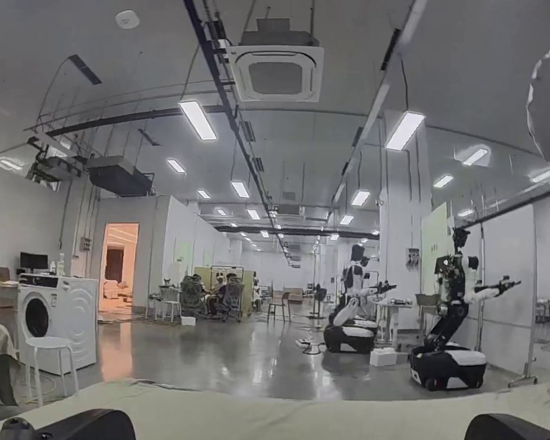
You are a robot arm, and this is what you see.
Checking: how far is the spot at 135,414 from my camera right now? Estimated at 66.1 centimetres.
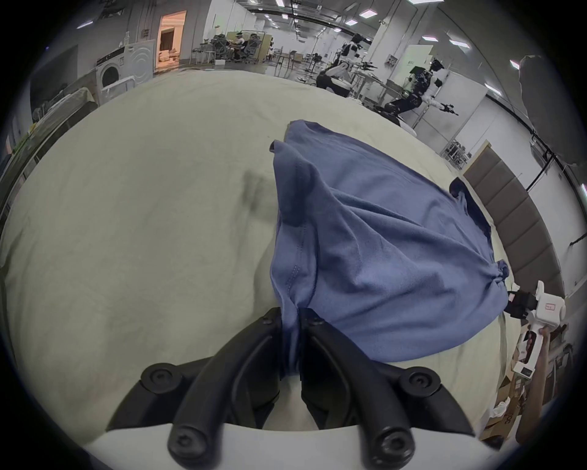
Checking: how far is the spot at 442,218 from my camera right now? Estimated at 24.1 centimetres.
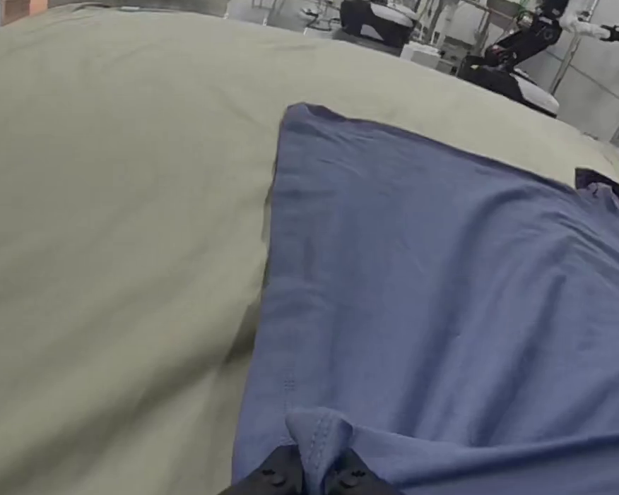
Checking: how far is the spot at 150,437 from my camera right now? Estimated at 15.4 centimetres.
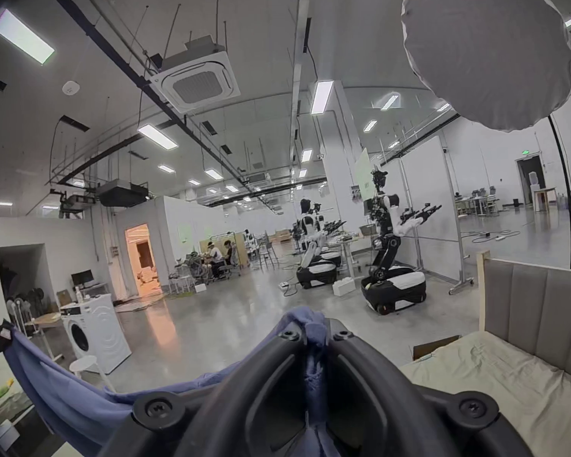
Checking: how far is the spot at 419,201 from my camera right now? Estimated at 258.5 centimetres.
